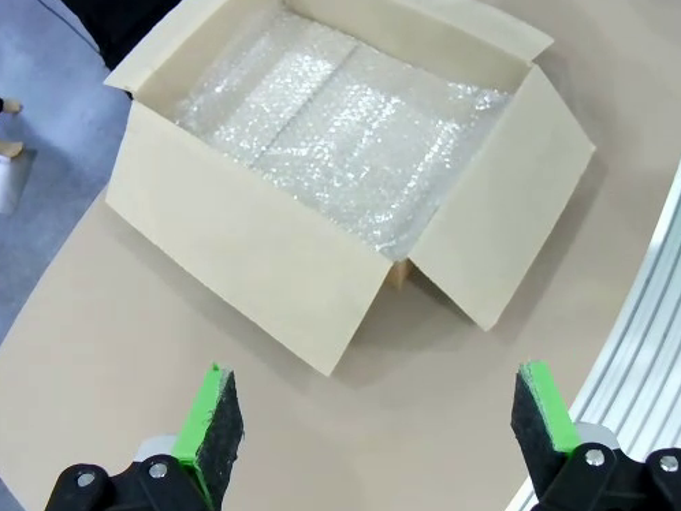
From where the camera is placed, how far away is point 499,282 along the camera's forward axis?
44.3 cm

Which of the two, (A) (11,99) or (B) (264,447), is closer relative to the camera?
(B) (264,447)

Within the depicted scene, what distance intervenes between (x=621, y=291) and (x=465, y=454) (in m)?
0.238

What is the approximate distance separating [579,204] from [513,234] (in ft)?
0.413

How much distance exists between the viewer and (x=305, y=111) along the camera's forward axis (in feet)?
1.853

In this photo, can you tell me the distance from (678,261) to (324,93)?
0.561 metres

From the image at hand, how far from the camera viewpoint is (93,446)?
1.610 ft

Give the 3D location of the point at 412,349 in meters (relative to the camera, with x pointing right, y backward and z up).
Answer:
(0.071, -0.485, -0.093)

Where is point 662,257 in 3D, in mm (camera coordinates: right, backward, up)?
(473, -624, -6)

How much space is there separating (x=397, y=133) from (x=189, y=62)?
0.265 meters

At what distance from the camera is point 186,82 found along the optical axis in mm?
563

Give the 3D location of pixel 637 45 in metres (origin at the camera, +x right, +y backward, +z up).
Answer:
(0.414, -0.561, 0.291)

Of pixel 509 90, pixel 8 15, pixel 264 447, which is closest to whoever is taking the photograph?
pixel 264 447

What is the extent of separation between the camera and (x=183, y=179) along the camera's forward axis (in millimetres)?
484

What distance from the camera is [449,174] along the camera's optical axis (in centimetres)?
51.1

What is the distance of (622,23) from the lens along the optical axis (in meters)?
0.575

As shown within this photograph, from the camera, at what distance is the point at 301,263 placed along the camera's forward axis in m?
0.440

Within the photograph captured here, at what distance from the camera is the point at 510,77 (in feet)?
1.613

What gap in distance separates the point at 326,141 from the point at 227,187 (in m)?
0.146

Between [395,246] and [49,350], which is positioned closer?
[395,246]

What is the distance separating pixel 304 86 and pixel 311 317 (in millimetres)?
289

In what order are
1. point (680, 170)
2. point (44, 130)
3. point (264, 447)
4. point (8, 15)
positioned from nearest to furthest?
point (264, 447)
point (680, 170)
point (44, 130)
point (8, 15)

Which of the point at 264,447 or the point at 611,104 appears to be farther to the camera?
the point at 611,104
